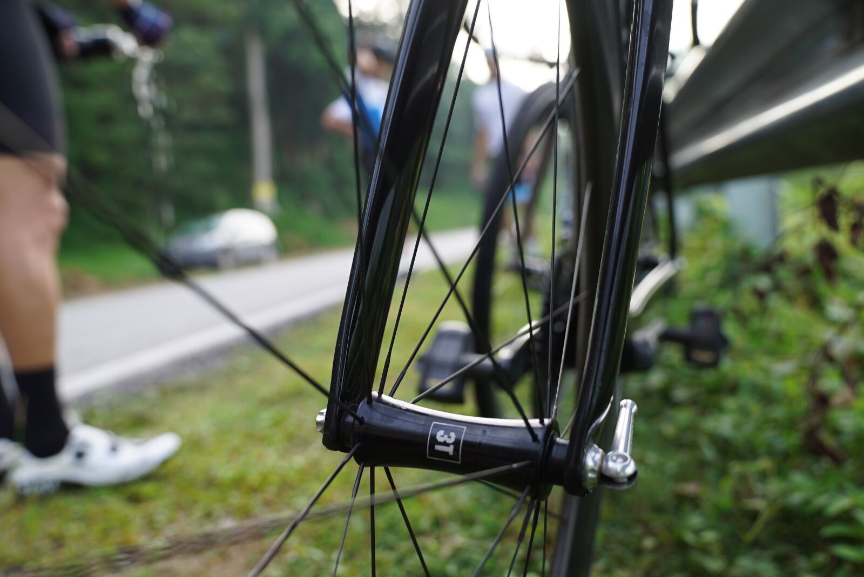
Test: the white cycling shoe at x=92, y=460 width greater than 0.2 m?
no
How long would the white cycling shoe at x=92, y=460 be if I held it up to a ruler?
0.26 m
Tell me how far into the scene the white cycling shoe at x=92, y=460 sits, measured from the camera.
1.35 m
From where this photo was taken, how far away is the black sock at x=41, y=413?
1.32 m
